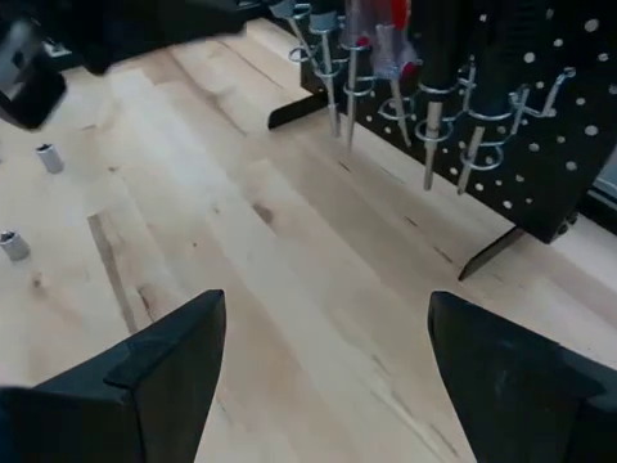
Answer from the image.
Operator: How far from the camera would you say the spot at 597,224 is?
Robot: 348 millimetres from the camera.
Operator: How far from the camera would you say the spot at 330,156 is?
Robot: 417 millimetres from the camera.
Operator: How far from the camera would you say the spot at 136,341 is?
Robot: 71 millimetres from the camera.
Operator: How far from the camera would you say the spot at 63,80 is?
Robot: 192 millimetres from the camera.
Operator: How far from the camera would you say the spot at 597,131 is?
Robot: 245 millimetres from the camera.
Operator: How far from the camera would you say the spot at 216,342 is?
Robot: 93 millimetres from the camera.
